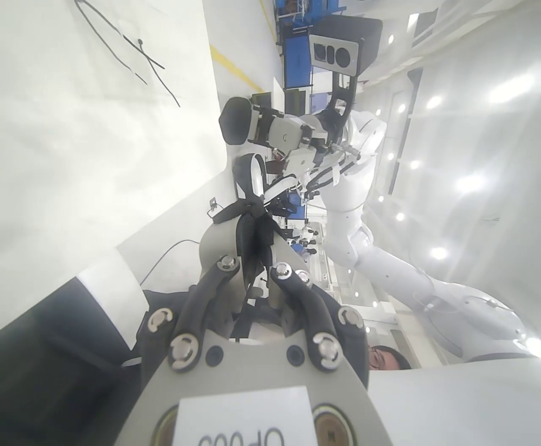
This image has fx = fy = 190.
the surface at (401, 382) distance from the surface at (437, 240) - 5.69 m
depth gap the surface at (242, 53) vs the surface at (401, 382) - 2.25 m
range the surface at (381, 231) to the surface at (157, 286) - 6.03 m
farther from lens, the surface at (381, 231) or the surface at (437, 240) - the surface at (381, 231)
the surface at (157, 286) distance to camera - 1.22 m
